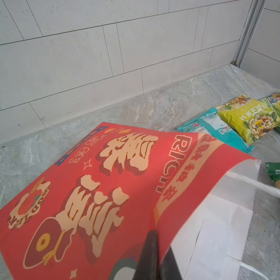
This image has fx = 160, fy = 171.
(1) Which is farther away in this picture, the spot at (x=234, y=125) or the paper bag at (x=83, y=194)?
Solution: The spot at (x=234, y=125).
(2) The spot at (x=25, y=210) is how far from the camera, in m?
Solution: About 0.211 m.
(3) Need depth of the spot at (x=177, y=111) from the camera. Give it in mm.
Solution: About 463 mm.
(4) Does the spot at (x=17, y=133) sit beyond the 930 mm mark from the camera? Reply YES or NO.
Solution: NO.
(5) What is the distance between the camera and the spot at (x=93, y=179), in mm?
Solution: About 156 mm.
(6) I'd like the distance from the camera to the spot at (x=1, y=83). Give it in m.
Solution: About 0.399 m.
